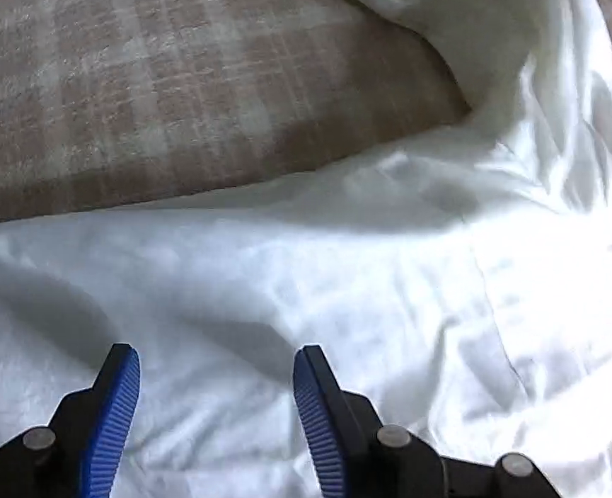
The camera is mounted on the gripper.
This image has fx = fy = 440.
Q1. Work out how far the point at <327, 402> is from the camera's viewpoint.
A1. 9.0cm

Q2. Could you estimate how far the point at <343, 399> is from the camera?
A2. 9.1cm

Q3. From this vantage point, how far off is the point at <331, 416>?
A3. 8.6cm

Q4. Estimate the real-world distance between the point at <480, 430> and the point at <39, 269>.
A4. 16.2cm

